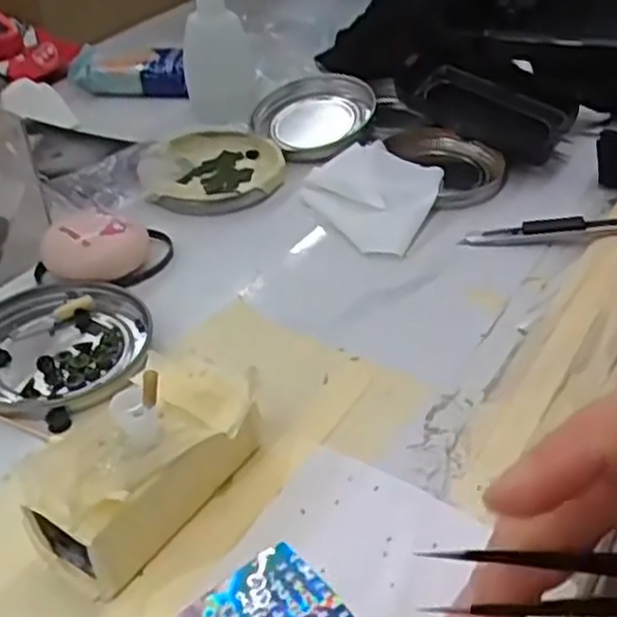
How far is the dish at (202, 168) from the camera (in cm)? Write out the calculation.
Edges: (137, 168), (285, 168)
Real span: about 8.6 cm
Span in the image = 285 - 137 = 148 px
Focal length: about 760 px
Distance from the camera = focal length * real span / span in the image = 760 * 8.6 / 148 = 44.2 cm
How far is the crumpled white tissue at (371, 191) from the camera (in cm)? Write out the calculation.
Edges: (314, 167), (424, 222)
Real span: about 6.8 cm
Span in the image = sqrt((424 - 314)^2 + (222 - 167)^2) = 123 px
Distance from the camera = focal length * real span / span in the image = 760 * 6.8 / 123 = 42.0 cm
